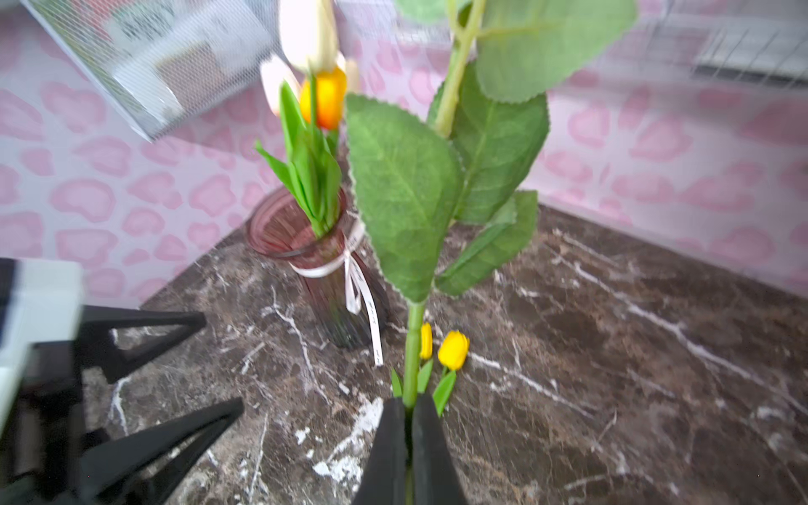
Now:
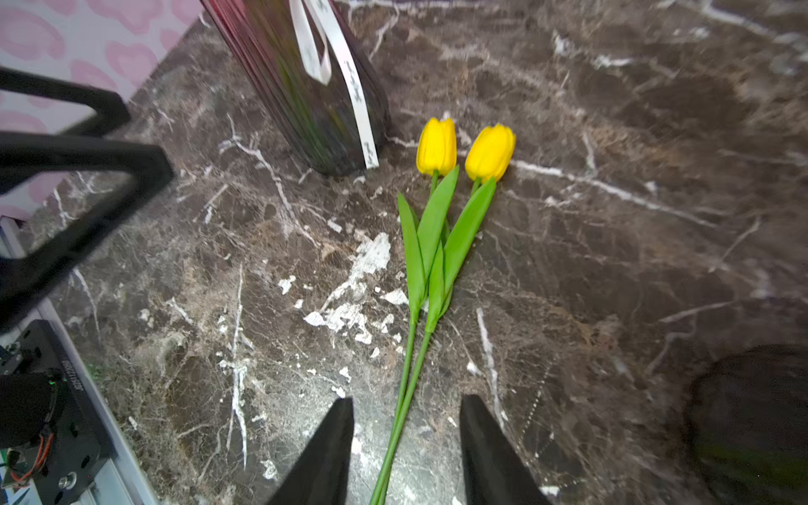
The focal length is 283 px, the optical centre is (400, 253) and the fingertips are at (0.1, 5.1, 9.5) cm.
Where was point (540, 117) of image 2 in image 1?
[486, 323]
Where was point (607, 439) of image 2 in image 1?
out of view
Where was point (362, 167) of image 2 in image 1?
[368, 344]
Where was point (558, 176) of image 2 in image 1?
[497, 368]
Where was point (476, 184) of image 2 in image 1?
[445, 368]
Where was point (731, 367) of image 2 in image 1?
out of view
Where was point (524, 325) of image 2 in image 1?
[476, 485]
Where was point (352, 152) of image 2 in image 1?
[362, 337]
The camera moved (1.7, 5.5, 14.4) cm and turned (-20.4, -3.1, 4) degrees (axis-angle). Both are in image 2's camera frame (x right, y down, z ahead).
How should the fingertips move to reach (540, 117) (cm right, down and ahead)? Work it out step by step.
Match in image 1: (486, 323)
Lens distortion: small, but non-square pixels can throw off triangulation
Depth by eye ≈ 25.9 cm
Right of the camera ≈ 12.8 cm
Down from the camera ≈ -11.6 cm
From the fingertips = (right, down, depth) - fingertips = (12.8, -11.6, 25.9) - (0.1, 5.1, 9.5) = (12.7, -16.7, 16.4) cm
Would closing now pinch that exact spot? no
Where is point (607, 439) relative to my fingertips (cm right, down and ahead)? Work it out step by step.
Match in image 1: out of view, so can't triangulate
Depth by eye ≈ 18.6 cm
Right of the camera ≈ 13.7 cm
Down from the camera ≈ 11.5 cm
From the fingertips = (right, down, depth) - fingertips = (13.7, 11.5, 18.6) - (0.1, 5.1, 9.5) = (13.6, 6.4, 9.1) cm
Would closing now pinch that exact spot? no
